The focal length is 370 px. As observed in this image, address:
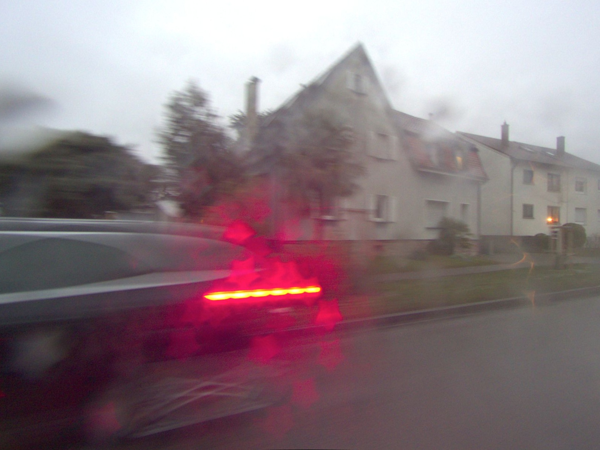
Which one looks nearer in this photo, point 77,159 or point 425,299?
point 425,299

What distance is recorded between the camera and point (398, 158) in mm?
18333

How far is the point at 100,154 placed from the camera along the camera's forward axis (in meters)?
10.4

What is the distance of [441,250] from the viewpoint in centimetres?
1962

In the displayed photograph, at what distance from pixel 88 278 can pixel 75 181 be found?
7163mm

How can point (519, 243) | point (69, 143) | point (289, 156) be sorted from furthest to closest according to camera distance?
1. point (519, 243)
2. point (289, 156)
3. point (69, 143)

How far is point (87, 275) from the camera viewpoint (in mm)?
3117

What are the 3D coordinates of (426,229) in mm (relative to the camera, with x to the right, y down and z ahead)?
(6792, 242, 19599)

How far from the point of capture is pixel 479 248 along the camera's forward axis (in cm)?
2296

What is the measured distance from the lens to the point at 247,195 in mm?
12559

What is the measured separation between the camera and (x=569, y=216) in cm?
3326

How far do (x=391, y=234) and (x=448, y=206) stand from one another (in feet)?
16.5

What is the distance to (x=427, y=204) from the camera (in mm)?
20092

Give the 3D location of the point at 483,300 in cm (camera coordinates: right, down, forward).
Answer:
(395, 157, 783)

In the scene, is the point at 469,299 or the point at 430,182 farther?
the point at 430,182

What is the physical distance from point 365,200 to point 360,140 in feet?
28.6

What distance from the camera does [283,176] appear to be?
13.8 m

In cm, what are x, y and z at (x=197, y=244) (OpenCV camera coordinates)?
(-82, 15, 299)

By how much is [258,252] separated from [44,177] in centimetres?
823

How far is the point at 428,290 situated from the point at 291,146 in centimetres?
732

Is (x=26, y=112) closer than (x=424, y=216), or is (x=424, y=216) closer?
(x=26, y=112)

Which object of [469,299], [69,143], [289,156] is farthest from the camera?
[289,156]

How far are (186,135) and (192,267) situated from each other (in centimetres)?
1087
